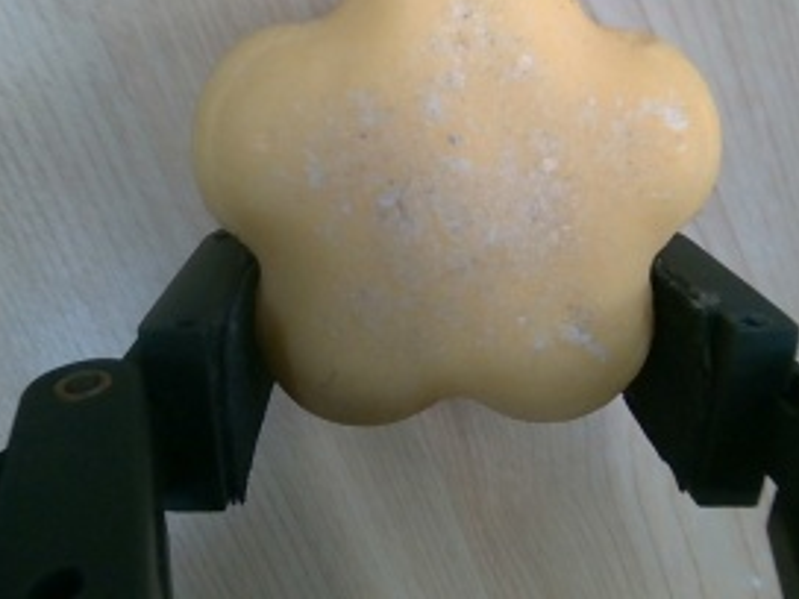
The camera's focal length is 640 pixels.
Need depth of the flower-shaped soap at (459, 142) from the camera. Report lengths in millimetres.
71 mm
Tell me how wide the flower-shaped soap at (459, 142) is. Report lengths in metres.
0.062 m
